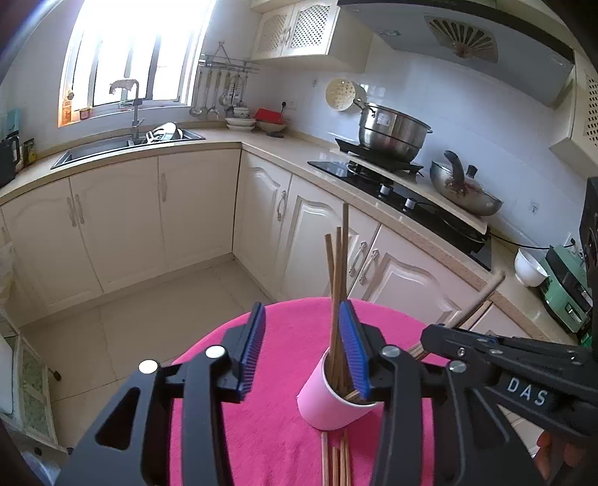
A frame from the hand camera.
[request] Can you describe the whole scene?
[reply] A black gripper reaches over a round, bright pink surface where a pink cup holds several wooden sticks that look like chopsticks. Behind it, cream cabinets and a counter run around the corner, with a sink under a bright window on the left. On the right are a black gas stove with metal cookware and a range hood above it.
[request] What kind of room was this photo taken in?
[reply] It was taken in a home kitchen.
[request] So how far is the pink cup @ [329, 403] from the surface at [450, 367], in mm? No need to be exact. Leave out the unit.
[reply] 157
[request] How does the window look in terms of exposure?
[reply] Very bright and overexposed.
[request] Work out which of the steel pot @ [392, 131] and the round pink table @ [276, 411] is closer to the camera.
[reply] round pink table
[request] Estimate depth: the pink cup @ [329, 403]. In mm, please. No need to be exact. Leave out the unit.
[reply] 177
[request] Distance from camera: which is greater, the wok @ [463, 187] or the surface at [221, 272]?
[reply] surface at [221, 272]
